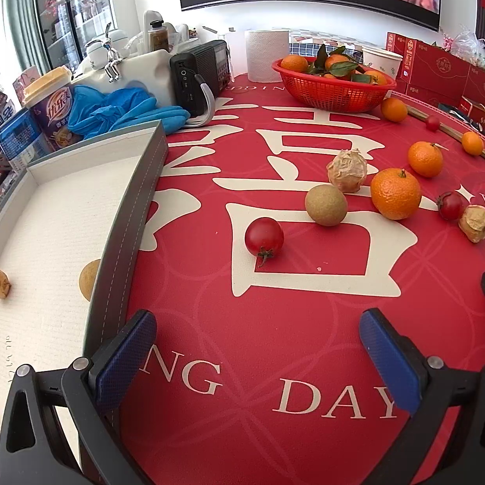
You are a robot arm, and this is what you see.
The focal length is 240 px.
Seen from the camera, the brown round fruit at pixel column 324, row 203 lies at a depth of 133 millimeters.
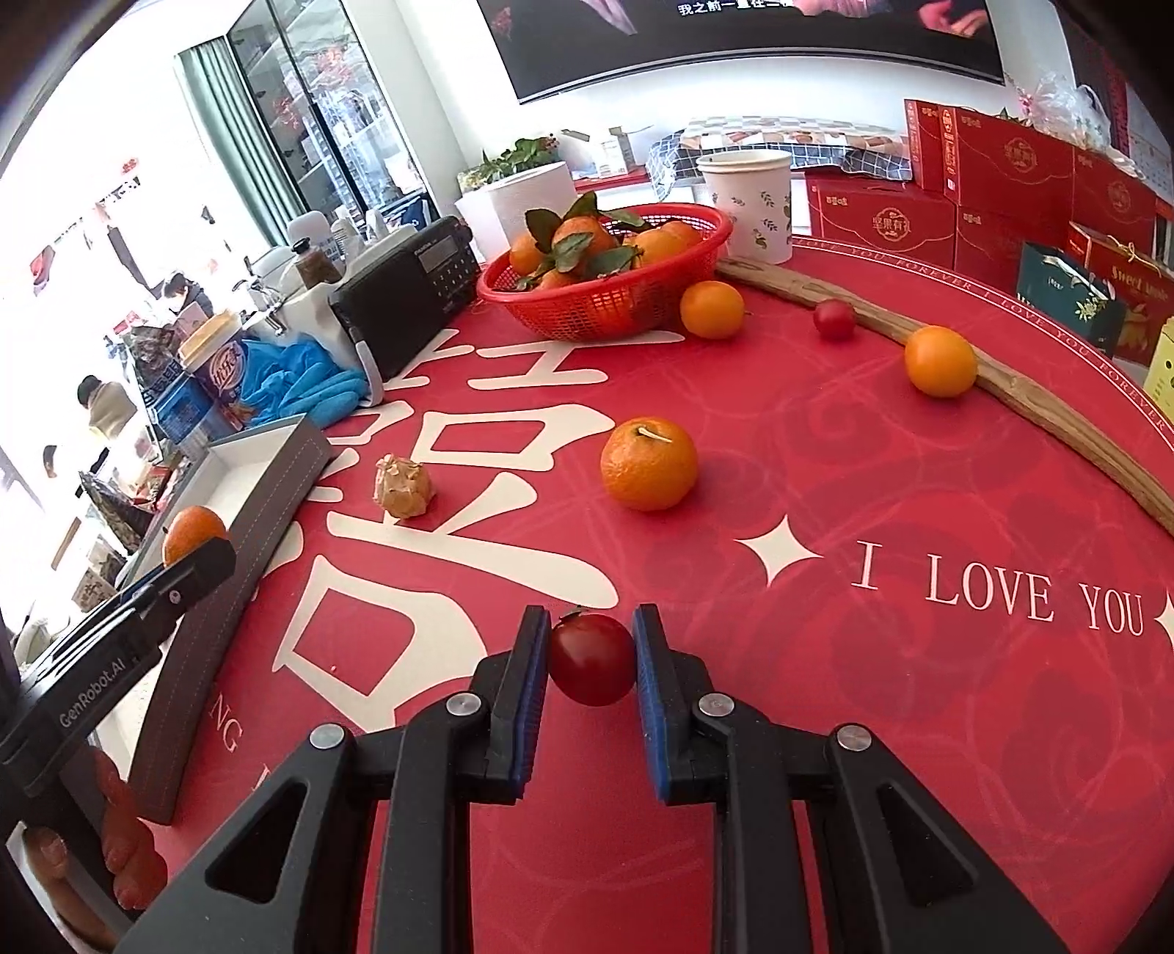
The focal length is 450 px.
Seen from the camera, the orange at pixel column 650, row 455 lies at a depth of 149 millimeters.
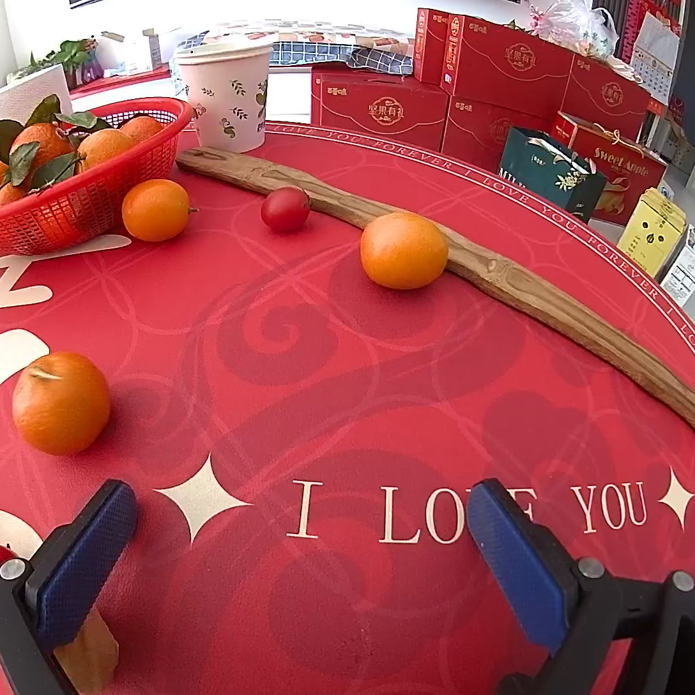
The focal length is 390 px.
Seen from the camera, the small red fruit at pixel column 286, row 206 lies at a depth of 177 millimeters.
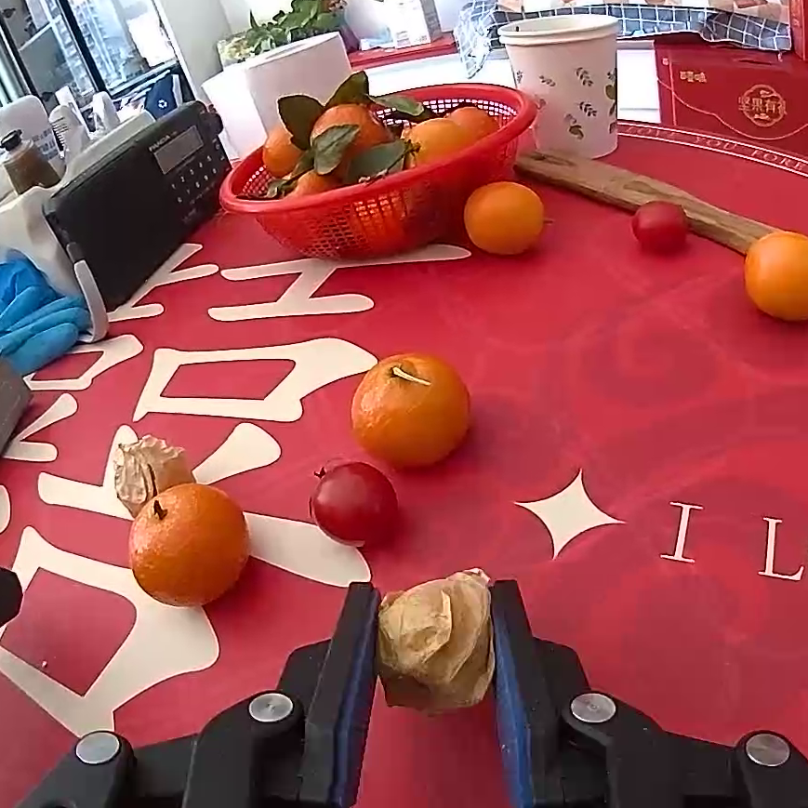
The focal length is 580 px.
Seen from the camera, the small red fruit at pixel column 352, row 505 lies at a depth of 150 millimeters.
